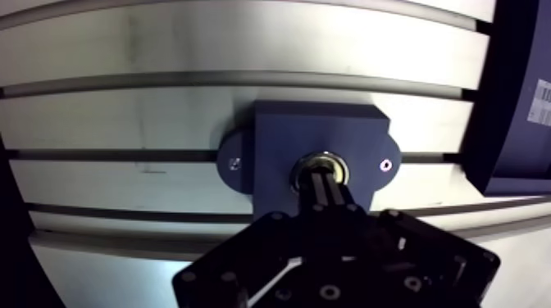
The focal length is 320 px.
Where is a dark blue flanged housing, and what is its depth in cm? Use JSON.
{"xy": [283, 135], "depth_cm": 16.5}
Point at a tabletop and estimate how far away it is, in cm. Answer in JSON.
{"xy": [123, 106], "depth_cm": 17.8}
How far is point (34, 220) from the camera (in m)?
0.217
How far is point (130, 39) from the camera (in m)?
0.159
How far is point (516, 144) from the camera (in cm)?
19.6
